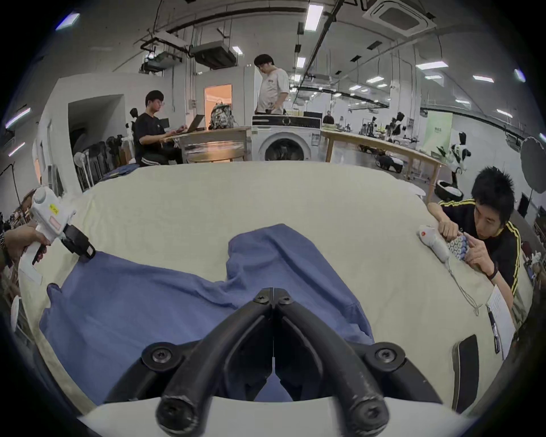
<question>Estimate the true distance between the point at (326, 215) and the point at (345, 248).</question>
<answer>126 millimeters</answer>
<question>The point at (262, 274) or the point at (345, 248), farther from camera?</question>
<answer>the point at (345, 248)</answer>
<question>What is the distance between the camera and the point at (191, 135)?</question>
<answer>1325 millimeters</answer>
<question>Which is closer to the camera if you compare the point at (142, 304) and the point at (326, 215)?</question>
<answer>the point at (142, 304)</answer>
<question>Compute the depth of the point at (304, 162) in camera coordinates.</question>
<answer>857 millimeters</answer>
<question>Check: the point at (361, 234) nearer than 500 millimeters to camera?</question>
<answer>yes</answer>
